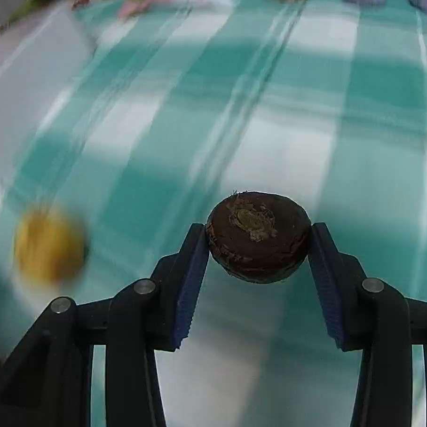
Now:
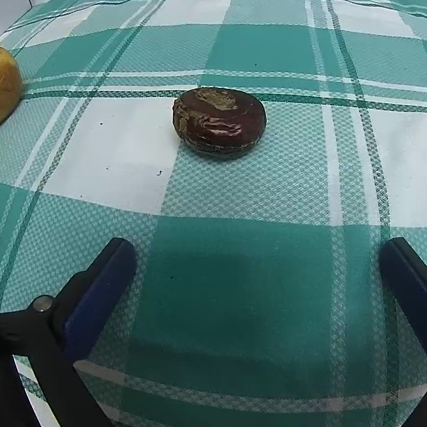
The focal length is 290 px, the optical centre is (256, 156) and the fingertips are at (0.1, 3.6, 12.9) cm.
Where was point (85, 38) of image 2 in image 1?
[146, 179]
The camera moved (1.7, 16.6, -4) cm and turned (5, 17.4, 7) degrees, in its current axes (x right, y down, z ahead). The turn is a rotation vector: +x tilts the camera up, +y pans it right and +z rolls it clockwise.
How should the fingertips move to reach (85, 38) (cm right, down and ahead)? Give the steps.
Same point in image 1: (146, 179)
Lens distortion: too large to triangulate
Estimated depth ≈ 23.2 cm
Right of the camera ≈ -16.9 cm
Down from the camera ≈ -11.7 cm
From the fingertips = (right, down, depth) − fingertips = (-16.9, -11.7, 23.2) − (0.1, 3.6, 12.9) = (-17.0, -15.3, 10.3) cm
Would the fingertips close on that exact spot? no
